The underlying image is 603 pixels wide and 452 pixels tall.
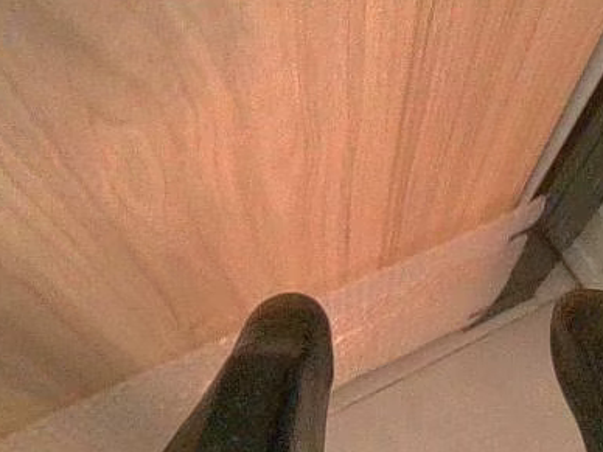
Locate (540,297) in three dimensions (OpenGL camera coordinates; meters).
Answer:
(0.288, -0.086, -0.719)

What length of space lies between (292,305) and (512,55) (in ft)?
0.86

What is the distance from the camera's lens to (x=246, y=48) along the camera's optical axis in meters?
0.24

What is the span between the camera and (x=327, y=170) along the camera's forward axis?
1.066 feet

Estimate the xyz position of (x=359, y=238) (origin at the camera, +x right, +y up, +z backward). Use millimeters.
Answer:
(39, -9, -404)

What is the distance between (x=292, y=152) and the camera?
0.30 metres

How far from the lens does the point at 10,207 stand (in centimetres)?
25.1

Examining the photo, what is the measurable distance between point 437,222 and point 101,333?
0.23m

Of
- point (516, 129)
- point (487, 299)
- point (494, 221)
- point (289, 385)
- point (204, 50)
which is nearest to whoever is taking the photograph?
point (289, 385)

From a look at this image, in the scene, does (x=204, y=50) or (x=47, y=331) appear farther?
(x=47, y=331)

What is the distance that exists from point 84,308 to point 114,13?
17.4 centimetres

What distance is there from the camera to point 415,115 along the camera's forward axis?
1.049ft

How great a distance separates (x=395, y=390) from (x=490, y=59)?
46.0 cm

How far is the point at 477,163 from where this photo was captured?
0.39 metres

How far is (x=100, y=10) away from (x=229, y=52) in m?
0.05

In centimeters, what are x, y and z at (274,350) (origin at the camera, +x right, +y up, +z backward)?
(-0.3, -1.5, -7.7)

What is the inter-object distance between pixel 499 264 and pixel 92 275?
0.39 metres

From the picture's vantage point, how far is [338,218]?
0.37 m

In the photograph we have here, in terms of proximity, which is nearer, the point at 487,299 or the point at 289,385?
the point at 289,385

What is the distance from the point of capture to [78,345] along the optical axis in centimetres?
35.9

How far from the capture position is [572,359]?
86mm

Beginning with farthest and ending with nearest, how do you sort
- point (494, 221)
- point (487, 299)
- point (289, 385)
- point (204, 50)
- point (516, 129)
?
point (487, 299) → point (494, 221) → point (516, 129) → point (204, 50) → point (289, 385)

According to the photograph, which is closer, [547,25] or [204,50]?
[204,50]
